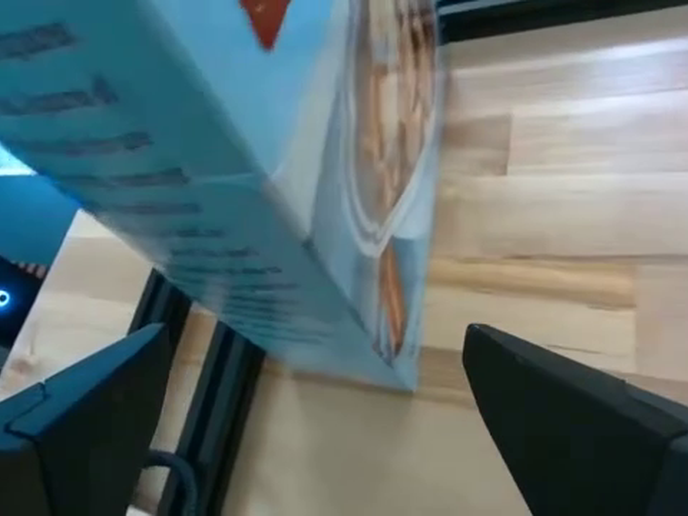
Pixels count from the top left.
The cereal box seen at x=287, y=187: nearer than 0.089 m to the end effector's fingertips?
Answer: yep
